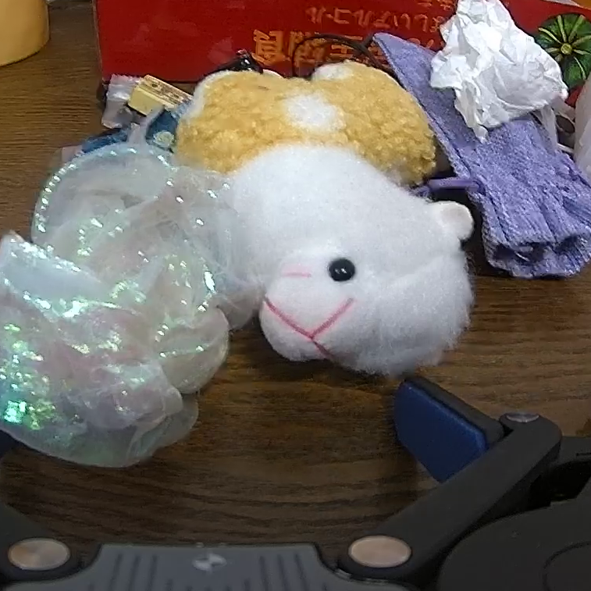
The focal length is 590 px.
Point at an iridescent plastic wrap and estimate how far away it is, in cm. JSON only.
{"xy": [104, 322], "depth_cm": 11.3}
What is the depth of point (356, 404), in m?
0.158
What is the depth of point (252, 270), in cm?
14.4
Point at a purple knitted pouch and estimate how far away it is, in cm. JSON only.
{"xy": [546, 219], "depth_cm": 18.7}
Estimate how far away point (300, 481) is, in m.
0.140
